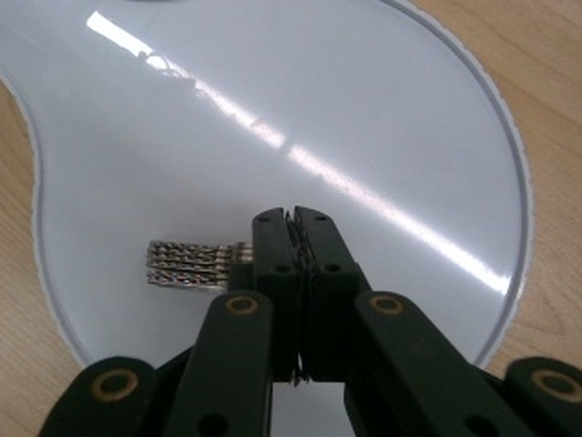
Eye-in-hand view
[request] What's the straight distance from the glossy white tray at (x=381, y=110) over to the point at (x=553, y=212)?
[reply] Around 7cm.
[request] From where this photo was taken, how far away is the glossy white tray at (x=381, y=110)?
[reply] Around 14cm.
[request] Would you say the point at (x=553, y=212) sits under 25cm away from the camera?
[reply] Yes.
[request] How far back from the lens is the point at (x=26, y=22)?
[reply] Around 13cm.
